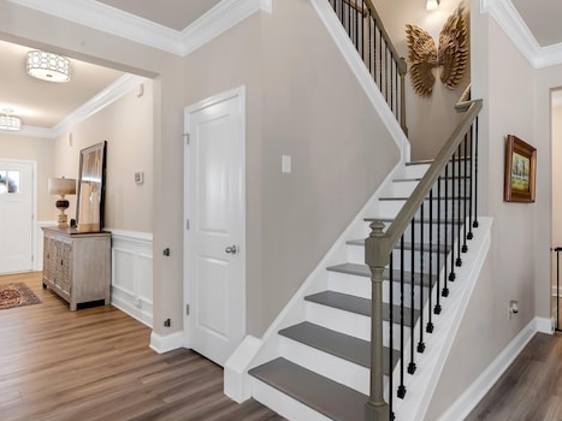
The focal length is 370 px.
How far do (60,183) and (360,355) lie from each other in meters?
5.31

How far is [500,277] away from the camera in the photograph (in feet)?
8.35

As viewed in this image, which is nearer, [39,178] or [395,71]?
[395,71]

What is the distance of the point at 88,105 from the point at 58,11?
321 cm

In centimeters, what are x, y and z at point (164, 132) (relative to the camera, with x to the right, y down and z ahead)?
(-97, -66, 323)

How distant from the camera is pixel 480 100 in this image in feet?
8.06

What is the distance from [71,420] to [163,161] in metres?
1.90

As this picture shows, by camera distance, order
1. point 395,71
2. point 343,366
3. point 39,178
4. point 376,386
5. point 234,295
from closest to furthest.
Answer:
point 376,386 < point 343,366 < point 234,295 < point 395,71 < point 39,178

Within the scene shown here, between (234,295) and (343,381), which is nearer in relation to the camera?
(343,381)

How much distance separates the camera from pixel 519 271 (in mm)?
2931

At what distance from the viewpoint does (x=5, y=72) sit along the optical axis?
447 centimetres

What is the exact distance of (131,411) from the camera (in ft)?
7.62

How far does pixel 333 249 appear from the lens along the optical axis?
2.93m

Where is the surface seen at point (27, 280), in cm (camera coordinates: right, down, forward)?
(-413, 116, 651)

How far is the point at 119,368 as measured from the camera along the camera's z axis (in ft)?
9.68

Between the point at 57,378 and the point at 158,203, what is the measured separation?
4.74 feet

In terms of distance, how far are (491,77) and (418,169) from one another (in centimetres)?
116

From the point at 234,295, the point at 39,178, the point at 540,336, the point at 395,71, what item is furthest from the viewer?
the point at 39,178

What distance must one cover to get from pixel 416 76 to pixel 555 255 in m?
3.13

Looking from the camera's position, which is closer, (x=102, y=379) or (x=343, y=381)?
(x=343, y=381)

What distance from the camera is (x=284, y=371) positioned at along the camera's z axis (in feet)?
7.72

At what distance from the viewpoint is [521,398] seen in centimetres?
222

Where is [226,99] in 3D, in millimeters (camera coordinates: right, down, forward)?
(-387, -822, 2761)
